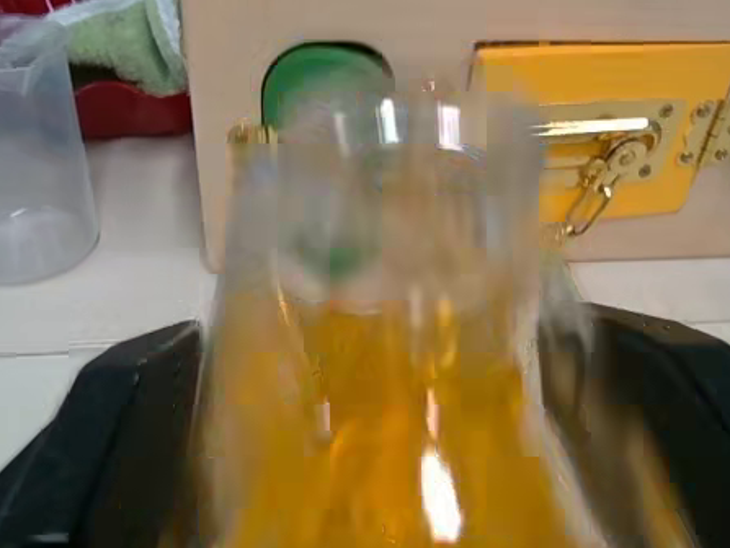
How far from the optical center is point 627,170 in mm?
263

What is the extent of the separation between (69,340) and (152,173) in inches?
4.99

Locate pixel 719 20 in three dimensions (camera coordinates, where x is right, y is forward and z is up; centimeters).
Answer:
(12.7, 23.5, 9.1)

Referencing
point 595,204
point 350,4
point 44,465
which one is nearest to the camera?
point 44,465

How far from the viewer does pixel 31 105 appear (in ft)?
0.755

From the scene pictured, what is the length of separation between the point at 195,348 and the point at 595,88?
199 mm

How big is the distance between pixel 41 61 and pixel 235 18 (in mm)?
73

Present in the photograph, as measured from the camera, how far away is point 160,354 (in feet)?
0.253

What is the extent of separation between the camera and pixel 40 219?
0.837 ft

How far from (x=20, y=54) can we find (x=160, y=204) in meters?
0.093

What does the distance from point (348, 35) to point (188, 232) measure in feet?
0.419

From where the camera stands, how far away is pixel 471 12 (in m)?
0.222

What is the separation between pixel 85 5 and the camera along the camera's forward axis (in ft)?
1.005

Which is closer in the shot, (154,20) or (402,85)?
(402,85)

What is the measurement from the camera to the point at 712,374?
73 mm

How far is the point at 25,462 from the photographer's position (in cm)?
6.0

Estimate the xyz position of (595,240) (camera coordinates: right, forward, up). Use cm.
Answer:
(10.0, 28.5, 1.5)

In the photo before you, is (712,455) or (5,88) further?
(5,88)

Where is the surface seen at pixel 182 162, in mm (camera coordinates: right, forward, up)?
(-102, 350, 62)

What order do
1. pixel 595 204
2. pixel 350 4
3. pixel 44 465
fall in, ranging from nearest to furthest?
pixel 44 465
pixel 350 4
pixel 595 204

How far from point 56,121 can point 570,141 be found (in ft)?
0.649

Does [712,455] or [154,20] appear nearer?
[712,455]

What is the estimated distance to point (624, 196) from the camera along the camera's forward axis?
27.2 cm
